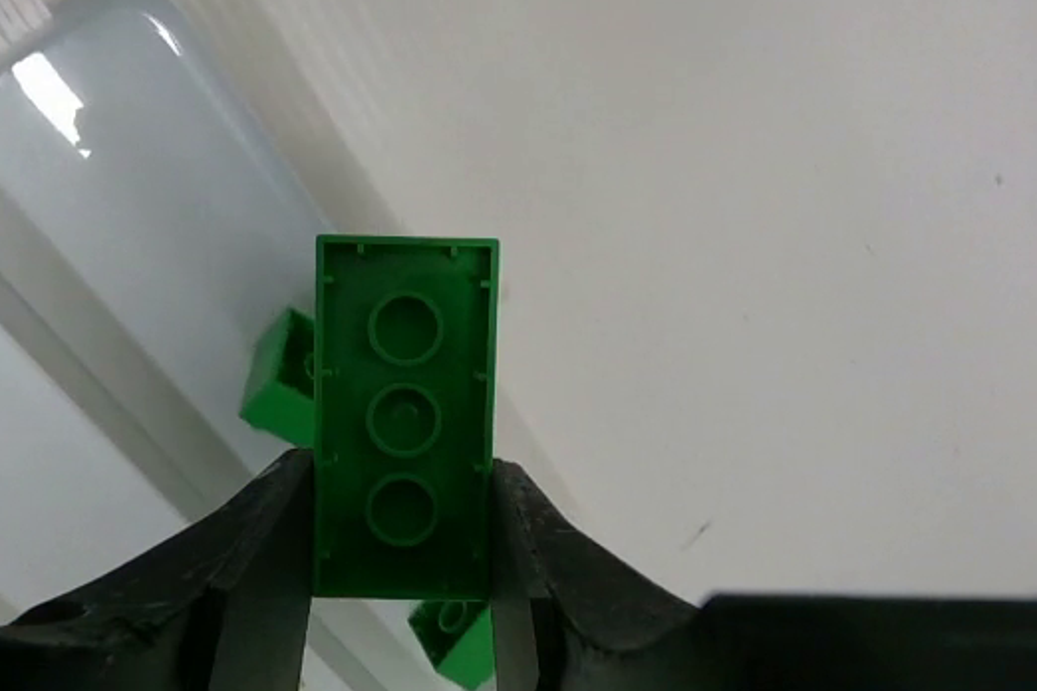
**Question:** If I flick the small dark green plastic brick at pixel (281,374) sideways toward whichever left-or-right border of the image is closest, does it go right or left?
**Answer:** Left

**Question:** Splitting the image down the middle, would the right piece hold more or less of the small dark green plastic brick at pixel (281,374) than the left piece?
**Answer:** Less

